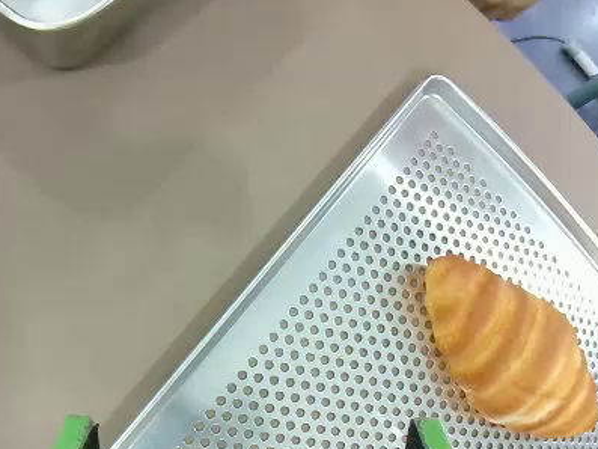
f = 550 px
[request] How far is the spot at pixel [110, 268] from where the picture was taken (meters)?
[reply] 0.252m.
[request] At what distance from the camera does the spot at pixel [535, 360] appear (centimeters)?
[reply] 25.4cm.
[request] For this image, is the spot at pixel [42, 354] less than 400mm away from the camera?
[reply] Yes.
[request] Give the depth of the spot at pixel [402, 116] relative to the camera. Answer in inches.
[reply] 12.0in.
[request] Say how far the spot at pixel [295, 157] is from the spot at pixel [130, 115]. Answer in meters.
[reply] 0.091m.
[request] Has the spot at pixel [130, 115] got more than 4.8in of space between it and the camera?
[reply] Yes.
